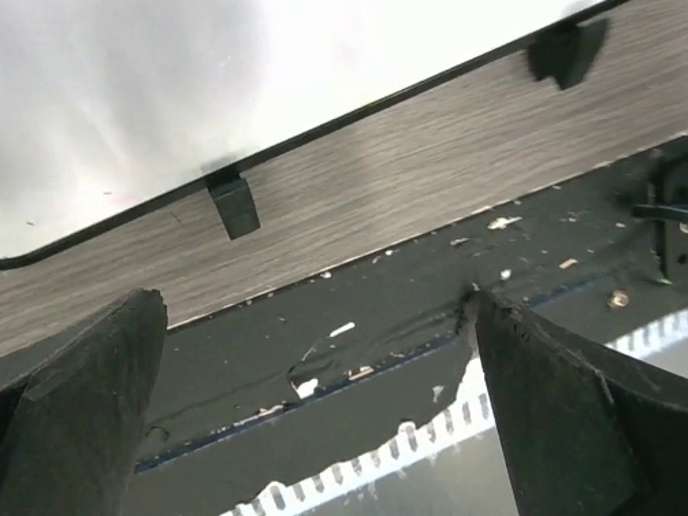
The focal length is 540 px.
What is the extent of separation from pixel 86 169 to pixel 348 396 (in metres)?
0.164

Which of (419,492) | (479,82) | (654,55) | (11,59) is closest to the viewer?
(11,59)

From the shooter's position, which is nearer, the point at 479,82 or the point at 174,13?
the point at 174,13

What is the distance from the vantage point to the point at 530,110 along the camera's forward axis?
9.78 inches

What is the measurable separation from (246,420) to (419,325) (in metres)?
0.096

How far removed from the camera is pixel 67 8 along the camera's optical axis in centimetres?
12.3

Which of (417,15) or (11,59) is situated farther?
(417,15)

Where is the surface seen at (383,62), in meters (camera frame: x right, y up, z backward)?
(0.014, 0.068, -0.184)

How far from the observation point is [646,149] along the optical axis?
27.7cm

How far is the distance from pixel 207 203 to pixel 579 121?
0.588 ft

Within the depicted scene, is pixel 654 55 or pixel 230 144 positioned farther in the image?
pixel 654 55

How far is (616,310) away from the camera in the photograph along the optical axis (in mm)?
304

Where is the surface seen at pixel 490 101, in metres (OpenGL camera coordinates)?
(0.066, 0.070, -0.240)

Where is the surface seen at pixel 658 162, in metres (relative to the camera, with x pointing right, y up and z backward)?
(0.165, 0.050, -0.281)

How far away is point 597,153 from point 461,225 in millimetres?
79

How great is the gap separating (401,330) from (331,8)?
160 millimetres

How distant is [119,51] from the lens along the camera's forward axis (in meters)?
0.137

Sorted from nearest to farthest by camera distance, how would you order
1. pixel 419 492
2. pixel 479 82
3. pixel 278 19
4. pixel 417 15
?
pixel 278 19 < pixel 417 15 < pixel 479 82 < pixel 419 492

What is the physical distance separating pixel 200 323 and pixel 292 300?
0.042 metres

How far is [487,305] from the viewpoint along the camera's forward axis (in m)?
0.144

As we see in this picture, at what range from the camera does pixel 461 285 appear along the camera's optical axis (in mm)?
270

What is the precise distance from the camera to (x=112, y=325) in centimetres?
11.5

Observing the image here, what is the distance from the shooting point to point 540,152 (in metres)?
0.258
